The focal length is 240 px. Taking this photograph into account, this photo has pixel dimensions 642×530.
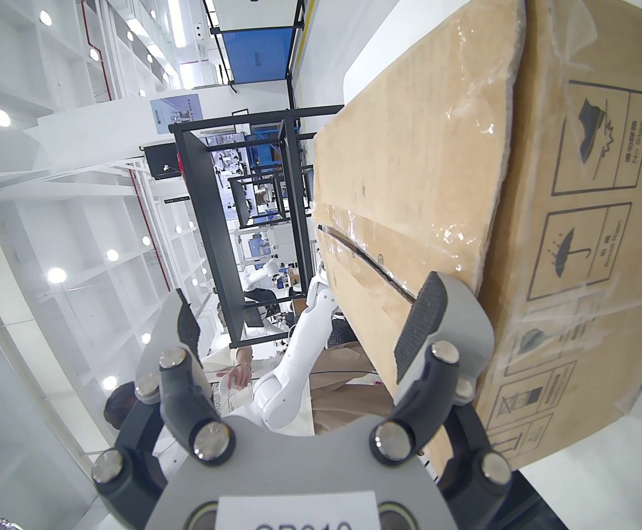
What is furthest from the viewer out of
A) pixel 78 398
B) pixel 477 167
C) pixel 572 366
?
pixel 78 398

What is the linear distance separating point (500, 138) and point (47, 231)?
469.5 centimetres

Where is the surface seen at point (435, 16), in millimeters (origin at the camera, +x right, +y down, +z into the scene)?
(151, -314, 269)

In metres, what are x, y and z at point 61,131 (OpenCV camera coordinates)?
(-3.189, -1.737, 2.786)

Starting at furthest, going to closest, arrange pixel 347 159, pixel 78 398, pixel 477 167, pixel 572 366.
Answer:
1. pixel 78 398
2. pixel 347 159
3. pixel 572 366
4. pixel 477 167

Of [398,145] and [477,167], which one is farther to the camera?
[398,145]

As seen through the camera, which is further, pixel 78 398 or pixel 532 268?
pixel 78 398

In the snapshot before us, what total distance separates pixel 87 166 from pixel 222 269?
143.88 inches

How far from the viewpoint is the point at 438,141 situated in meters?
0.10

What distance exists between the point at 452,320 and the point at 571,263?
56 millimetres

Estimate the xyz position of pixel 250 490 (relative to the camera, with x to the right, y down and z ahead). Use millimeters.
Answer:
(-13, 46, 49)

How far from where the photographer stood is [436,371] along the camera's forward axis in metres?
0.07

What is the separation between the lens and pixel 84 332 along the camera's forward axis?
3.34m

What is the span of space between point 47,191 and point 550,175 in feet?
15.72

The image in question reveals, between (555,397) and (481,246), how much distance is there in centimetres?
10.7

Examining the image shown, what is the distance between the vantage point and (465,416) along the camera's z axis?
0.247 ft

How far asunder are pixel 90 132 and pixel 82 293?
2.24 meters

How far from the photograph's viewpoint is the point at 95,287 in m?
3.66

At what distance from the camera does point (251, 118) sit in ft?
2.35

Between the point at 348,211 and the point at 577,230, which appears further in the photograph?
the point at 348,211

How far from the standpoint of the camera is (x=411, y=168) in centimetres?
11.7

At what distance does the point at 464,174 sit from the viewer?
85 millimetres

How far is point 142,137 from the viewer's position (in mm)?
2959
